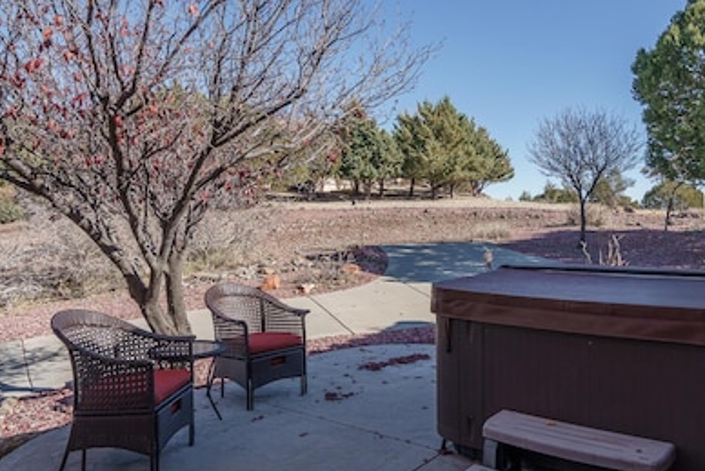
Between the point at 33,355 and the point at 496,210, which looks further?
the point at 496,210

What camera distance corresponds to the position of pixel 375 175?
3248 cm

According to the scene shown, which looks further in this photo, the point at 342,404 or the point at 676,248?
the point at 676,248

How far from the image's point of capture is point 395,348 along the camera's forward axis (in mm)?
6310

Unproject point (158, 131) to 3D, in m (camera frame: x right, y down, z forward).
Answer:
(-1.41, -0.77, 4.24)

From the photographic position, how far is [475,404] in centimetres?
309

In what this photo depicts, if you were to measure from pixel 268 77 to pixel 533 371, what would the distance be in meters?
2.73

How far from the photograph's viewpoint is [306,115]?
443 cm

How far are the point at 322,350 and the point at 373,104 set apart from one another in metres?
3.05

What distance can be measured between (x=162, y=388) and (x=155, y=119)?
1.96m

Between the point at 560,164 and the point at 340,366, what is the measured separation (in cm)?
1302

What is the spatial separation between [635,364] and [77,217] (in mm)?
3846

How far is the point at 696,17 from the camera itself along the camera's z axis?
13136 millimetres

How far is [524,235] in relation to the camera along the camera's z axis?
764 inches

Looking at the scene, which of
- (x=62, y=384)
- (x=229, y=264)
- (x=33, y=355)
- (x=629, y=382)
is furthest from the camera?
(x=229, y=264)

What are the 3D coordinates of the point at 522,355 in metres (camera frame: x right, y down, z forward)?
(0.87, 0.61, 2.88)

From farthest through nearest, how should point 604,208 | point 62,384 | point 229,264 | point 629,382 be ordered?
1. point 604,208
2. point 229,264
3. point 62,384
4. point 629,382

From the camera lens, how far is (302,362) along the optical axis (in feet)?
15.1

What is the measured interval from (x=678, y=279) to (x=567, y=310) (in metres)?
1.42

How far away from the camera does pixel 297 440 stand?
3687 mm

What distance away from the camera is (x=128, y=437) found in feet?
10.5

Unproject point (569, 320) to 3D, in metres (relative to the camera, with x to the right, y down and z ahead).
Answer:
(1.02, 0.40, 2.64)

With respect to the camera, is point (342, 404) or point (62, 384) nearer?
point (342, 404)
